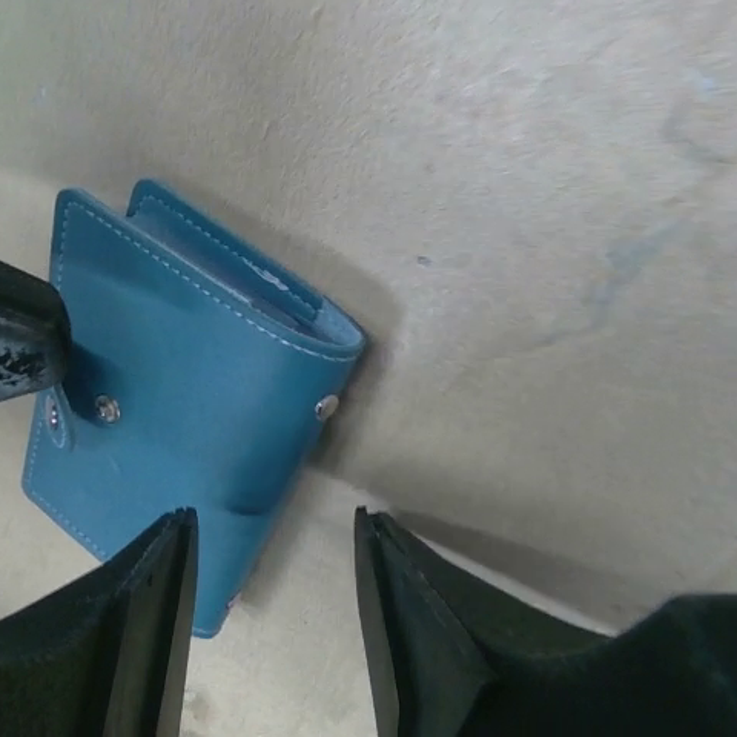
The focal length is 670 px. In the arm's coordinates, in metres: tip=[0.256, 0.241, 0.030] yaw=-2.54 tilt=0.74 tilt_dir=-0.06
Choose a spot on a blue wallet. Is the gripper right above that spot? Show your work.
Blue wallet: at (180, 418)
Where the gripper would land: (305, 474)
Gap right in the image ≈ -0.030 m
Gap up in the image ≈ 0.011 m
Image right, in the arm's axes = (cos(yaw), sin(yaw)) = (cos(-2.54), sin(-2.54)) = (-0.824, -0.566)
Image up, in the arm's axes = (-sin(yaw), cos(yaw)) = (0.566, -0.824)
Move = gap right × image right + gap up × image up = -0.030 × (-0.824, -0.566) + 0.011 × (0.566, -0.824) = (0.031, 0.008) m
Target = tip + move = (0.256, 0.241) + (0.031, 0.008) = (0.287, 0.249) m
Length of the move = √(0.031² + 0.008²) = 0.032 m
Lined up (within 0.02 m)? 0.032 ≥ 0.02, so no
